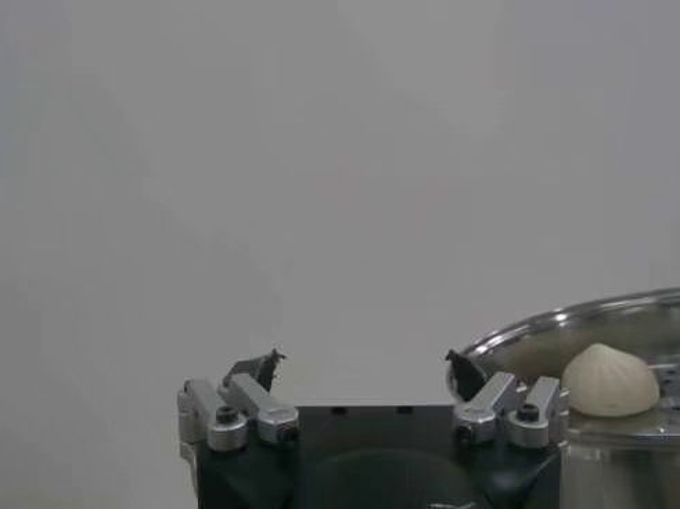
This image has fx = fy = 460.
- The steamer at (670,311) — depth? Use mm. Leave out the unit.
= 430
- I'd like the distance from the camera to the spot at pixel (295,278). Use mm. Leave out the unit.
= 615
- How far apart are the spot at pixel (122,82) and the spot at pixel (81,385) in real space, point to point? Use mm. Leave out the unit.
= 393
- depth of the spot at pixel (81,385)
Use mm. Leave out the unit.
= 590
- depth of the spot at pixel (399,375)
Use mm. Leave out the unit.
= 644
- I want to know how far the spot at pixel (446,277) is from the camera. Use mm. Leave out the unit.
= 640
